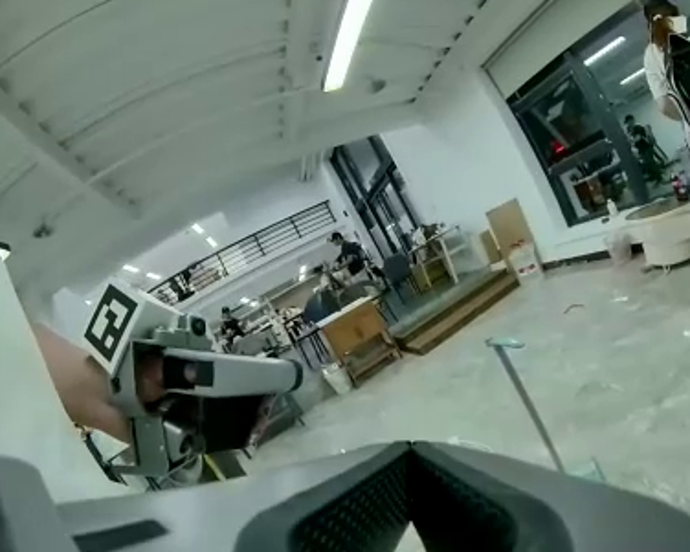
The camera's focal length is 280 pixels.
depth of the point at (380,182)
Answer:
6.02 meters
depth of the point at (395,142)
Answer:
4.56 meters
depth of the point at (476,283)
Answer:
3.23 meters
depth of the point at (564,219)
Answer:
2.54 meters
